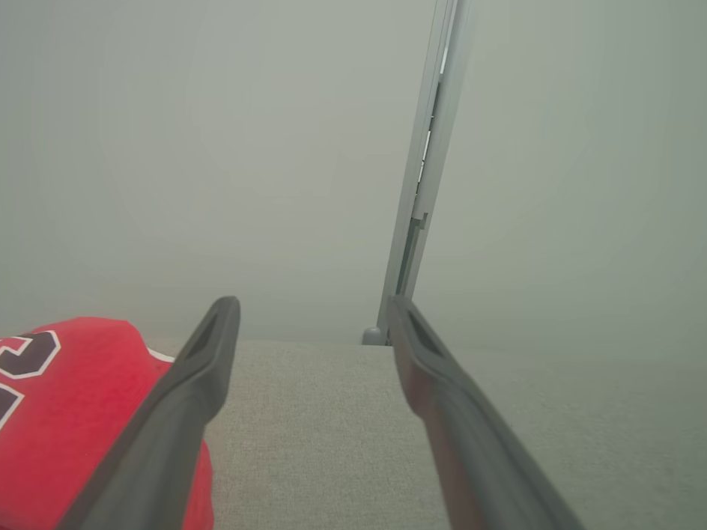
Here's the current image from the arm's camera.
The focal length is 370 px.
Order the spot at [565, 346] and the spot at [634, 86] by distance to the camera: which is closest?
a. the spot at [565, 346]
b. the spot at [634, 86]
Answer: b
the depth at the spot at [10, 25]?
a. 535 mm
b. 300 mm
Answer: a
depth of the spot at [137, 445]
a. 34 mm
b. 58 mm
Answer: b
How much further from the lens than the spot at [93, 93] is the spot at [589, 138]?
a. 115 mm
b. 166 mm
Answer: b
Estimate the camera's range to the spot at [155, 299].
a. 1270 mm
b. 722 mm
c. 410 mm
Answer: b
